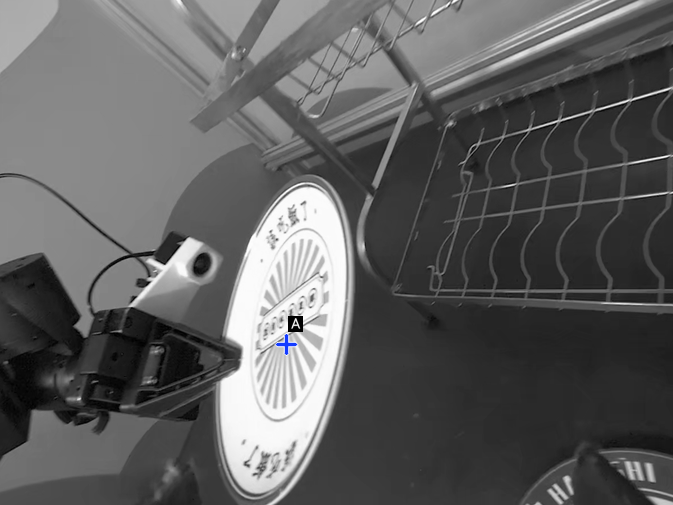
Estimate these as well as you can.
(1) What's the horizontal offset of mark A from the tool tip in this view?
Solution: left: 6 cm
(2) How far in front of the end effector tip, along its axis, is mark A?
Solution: approximately 13 cm
